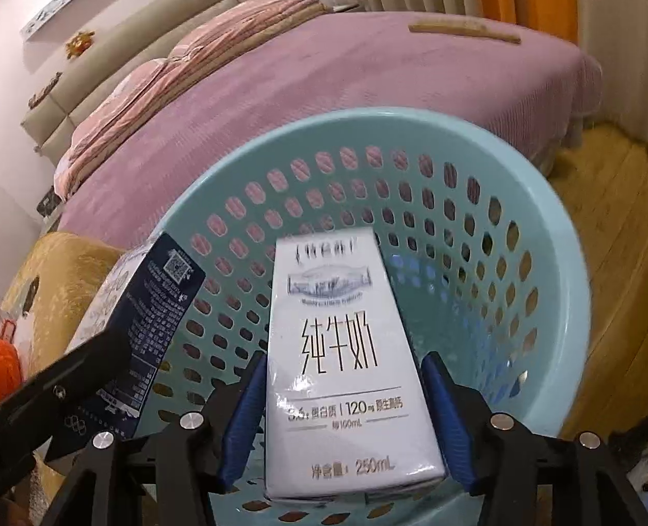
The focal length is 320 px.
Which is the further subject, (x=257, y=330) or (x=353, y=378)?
(x=257, y=330)

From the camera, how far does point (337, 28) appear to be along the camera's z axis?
3.354 feet

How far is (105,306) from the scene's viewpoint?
0.123 m

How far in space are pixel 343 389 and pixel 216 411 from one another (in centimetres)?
4.3

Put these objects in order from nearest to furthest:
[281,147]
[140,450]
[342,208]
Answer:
[140,450] → [281,147] → [342,208]

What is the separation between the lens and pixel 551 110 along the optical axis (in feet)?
1.839

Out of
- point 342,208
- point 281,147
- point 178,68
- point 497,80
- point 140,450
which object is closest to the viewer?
point 140,450

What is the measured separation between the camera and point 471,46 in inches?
23.39

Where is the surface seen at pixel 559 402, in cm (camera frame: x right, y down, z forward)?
(7.8, 4.6, 7.6)

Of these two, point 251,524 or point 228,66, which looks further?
point 228,66

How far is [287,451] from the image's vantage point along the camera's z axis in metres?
0.089

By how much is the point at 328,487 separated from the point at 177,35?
2237 millimetres

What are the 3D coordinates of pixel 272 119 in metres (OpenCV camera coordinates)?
(-0.115, -0.310, 0.635)

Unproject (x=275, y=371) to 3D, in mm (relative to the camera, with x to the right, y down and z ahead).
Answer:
(-18, 40, 113)

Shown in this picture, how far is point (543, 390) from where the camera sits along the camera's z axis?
0.082m

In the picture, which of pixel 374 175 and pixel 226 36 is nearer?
pixel 374 175

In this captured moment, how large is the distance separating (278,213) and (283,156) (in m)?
0.052

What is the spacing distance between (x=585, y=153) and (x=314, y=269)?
4.469 feet

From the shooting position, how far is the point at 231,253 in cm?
26.1

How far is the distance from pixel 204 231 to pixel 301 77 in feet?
2.291

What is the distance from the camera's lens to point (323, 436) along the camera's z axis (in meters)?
0.092

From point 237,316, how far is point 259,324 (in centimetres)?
2.5

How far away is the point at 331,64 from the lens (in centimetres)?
74.0
